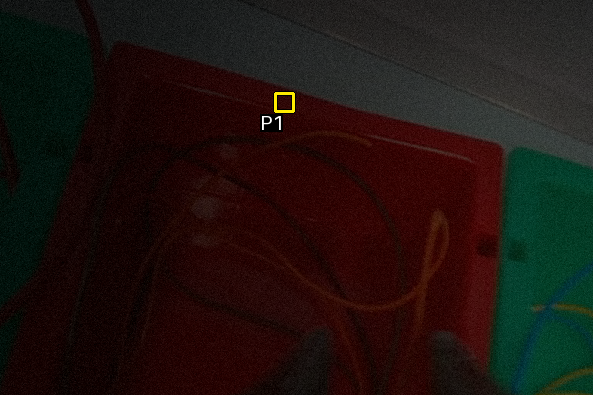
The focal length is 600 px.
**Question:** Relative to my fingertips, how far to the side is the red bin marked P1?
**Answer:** 27 mm to the left

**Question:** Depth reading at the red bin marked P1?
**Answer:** 173 mm

